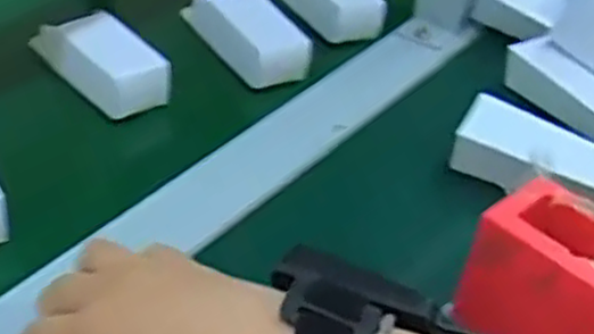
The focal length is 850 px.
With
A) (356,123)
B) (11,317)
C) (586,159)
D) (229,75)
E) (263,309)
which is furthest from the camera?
(229,75)

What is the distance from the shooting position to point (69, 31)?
1.982 feet

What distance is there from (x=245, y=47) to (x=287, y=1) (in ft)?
0.394

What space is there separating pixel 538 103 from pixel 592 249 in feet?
0.699

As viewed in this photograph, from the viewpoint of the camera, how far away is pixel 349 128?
1.869 ft

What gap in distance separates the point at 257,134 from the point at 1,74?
1.222 feet

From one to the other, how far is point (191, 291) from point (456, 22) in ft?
1.375

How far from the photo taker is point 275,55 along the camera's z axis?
2.001 ft

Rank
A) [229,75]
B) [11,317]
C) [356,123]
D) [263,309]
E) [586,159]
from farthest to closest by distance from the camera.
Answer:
[229,75] > [356,123] > [586,159] > [11,317] > [263,309]

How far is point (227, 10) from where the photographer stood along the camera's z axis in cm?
64.5

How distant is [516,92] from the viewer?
618 millimetres

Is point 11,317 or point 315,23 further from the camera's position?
point 315,23

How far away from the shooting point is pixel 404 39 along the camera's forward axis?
67.2 centimetres

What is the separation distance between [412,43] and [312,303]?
390 millimetres

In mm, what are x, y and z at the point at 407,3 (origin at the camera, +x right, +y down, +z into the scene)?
(88, -130, 682)

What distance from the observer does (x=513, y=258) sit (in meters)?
0.399

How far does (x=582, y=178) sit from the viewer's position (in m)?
0.499

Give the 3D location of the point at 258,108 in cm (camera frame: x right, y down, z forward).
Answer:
(-2.7, -4.2, 60.9)

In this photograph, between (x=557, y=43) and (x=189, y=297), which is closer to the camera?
(x=189, y=297)

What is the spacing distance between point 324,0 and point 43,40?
21.7cm

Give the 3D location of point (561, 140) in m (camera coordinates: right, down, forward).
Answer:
(0.161, -0.016, 0.526)

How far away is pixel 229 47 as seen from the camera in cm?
63.1
